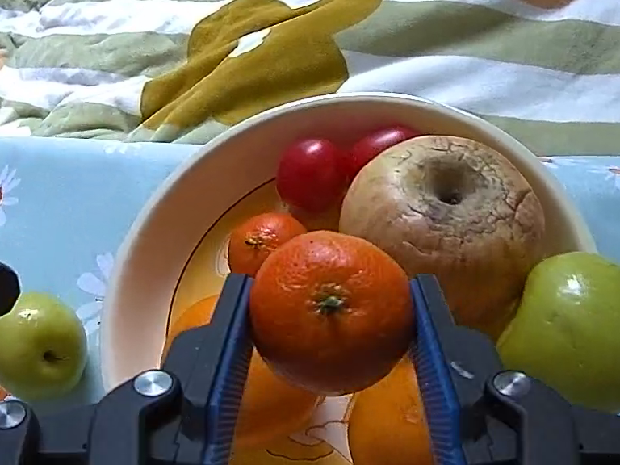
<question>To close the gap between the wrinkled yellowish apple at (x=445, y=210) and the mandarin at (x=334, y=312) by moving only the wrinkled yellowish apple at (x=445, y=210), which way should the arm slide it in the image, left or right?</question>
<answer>Left</answer>
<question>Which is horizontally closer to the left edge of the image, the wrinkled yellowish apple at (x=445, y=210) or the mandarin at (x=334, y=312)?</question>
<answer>The mandarin</answer>
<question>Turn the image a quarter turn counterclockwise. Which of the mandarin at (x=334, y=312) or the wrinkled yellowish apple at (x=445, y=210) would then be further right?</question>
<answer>The mandarin</answer>
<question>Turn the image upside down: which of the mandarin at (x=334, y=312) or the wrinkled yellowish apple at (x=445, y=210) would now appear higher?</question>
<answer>The mandarin</answer>
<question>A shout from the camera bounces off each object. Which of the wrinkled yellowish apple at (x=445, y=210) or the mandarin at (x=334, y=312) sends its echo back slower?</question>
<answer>The wrinkled yellowish apple</answer>
